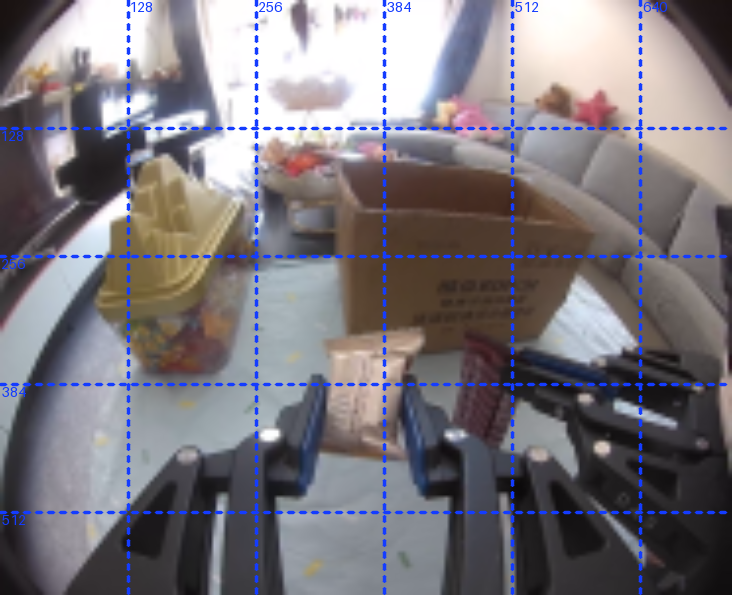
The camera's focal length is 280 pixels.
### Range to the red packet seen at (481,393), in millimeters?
140 millimeters

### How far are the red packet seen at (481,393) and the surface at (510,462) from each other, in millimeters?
78 millimeters

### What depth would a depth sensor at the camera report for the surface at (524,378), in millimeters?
113 millimeters

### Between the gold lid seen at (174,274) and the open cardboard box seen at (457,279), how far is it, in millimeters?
222 millimeters

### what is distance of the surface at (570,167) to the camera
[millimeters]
1232 millimeters

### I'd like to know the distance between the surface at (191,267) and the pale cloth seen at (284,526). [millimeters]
208 millimeters

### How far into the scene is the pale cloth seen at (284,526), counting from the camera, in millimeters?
150 millimeters

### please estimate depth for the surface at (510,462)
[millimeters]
65 millimeters

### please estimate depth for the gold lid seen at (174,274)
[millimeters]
183 millimeters

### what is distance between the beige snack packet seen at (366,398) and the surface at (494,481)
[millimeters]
57 millimeters

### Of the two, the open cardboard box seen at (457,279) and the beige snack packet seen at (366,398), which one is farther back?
The open cardboard box

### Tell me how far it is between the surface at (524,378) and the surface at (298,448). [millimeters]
102 millimeters

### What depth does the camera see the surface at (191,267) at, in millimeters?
194 millimeters

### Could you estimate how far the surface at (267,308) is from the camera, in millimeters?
315 millimeters

